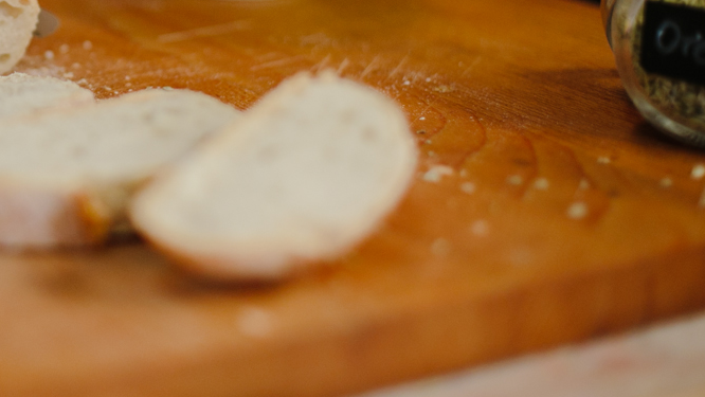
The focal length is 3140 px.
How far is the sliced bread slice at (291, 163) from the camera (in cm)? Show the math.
Edges: (182, 263), (395, 101)
Actual size ≈ 8.0 cm
Apparent size = sqrt((395 - 182)^2 + (263 - 101)^2) = 268 px
Distance from the camera = focal length * actual size / apparent size = 3140 * 8.0 / 268 = 93.7 cm
